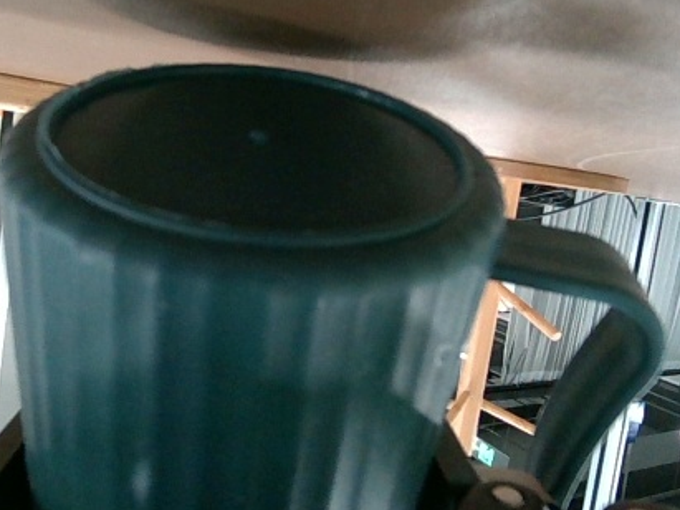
In this photo, of the spot at pixel (349, 65) and the spot at pixel (336, 116), the more distant one is the spot at pixel (349, 65).
In this photo, of the spot at pixel (440, 441) and the spot at pixel (28, 136), the more distant one is the spot at pixel (440, 441).
In this photo, of the spot at pixel (341, 42) and the spot at pixel (543, 125), the more distant one is the spot at pixel (543, 125).
Along the camera's viewing axis, the spot at pixel (389, 176) is 95 millimetres out.
